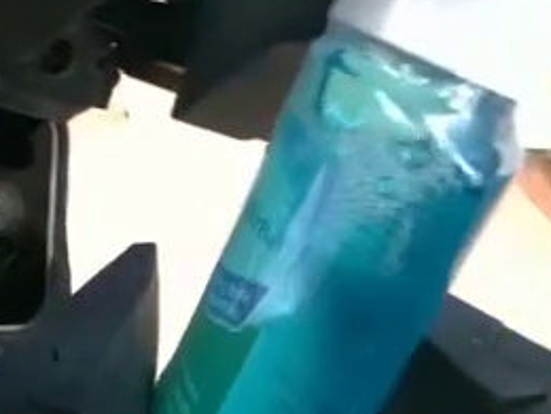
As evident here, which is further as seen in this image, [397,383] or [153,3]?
[153,3]

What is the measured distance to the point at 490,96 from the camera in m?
0.06

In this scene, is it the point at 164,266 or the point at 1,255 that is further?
the point at 164,266

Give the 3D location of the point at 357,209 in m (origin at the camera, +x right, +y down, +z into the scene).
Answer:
(0.007, 0.000, 0.065)

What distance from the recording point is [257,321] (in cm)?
7.0

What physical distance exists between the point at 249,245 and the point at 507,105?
28 mm

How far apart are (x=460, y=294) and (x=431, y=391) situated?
0.20m

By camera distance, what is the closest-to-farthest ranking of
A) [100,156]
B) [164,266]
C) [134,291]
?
[134,291]
[164,266]
[100,156]

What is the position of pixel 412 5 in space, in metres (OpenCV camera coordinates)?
(0.012, -0.018, 0.061)

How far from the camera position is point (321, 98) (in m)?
0.07

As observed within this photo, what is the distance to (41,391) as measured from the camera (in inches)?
2.37

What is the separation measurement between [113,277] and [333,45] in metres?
0.04

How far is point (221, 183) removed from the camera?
341 mm

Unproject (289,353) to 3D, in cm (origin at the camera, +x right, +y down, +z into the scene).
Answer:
(0.1, 1.4, 7.0)

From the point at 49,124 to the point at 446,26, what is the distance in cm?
7.8

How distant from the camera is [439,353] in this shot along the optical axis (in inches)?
2.85

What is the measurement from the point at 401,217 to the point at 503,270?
212mm

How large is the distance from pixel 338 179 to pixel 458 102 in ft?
0.04

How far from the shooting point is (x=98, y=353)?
68 mm

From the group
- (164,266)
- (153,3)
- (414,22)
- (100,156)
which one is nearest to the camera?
(414,22)

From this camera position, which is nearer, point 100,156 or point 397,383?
point 397,383

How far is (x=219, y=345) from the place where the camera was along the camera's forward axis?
73 mm

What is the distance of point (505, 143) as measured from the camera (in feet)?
0.21
